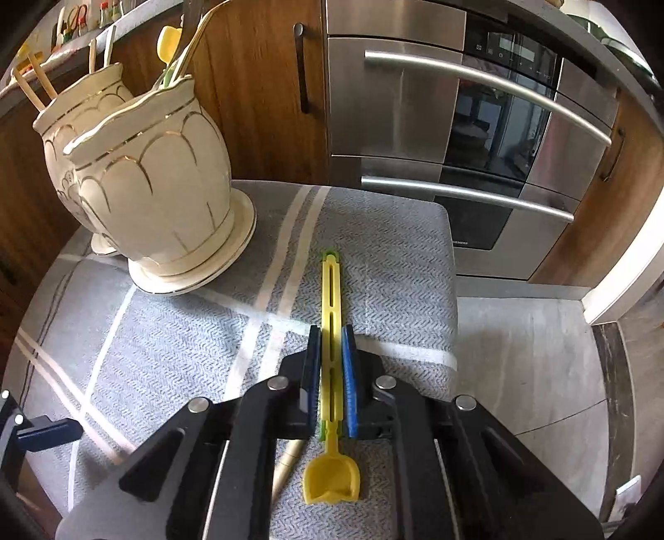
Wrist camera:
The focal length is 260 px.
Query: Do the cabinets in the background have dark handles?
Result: Yes, the wooden cabinet doors have dark handles.
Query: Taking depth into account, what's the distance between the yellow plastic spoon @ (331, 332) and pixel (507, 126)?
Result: Roughly 0.445 metres.
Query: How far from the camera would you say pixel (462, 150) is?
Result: Roughly 0.363 metres.
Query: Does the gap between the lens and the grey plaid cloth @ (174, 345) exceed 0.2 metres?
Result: No.
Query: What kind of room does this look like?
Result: A kitchen
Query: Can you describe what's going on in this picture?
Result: A black gripper is positioned around a long yellow utensil with a scoop-shaped end, above a surface covered in grey cloth. Two cream-coloured ceramic pots with gold trim stand to the left, holding utensils. Wooden cabinets and a stainless steel appliance are behind them.
